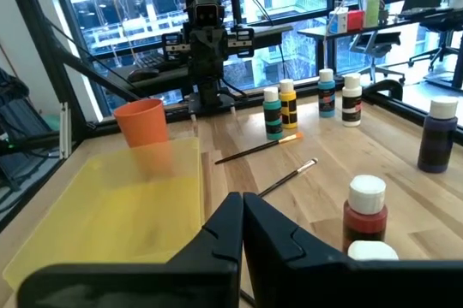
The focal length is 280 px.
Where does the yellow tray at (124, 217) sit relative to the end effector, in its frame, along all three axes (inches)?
6.0 inches to the left, 7.0 inches down, 10.1 inches forward
